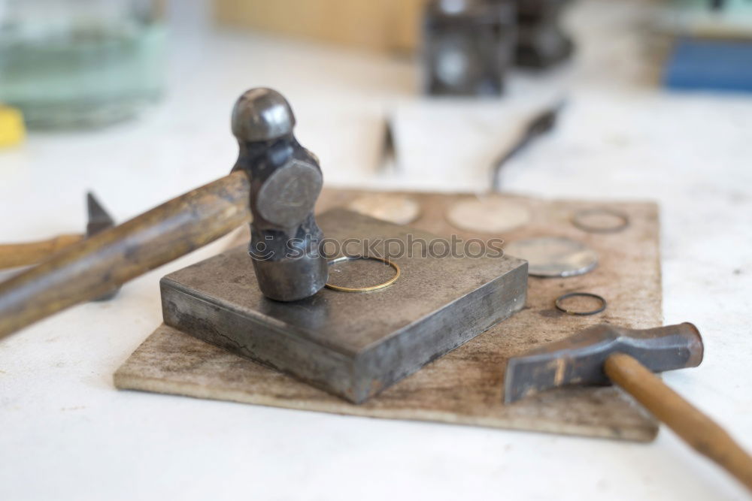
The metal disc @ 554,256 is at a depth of 54 centimetres.
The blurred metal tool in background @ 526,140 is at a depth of 72 centimetres.
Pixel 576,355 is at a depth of 43 centimetres.
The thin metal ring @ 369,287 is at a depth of 47 centimetres.
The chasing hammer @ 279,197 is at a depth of 43 centimetres.
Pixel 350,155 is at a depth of 72 centimetres.
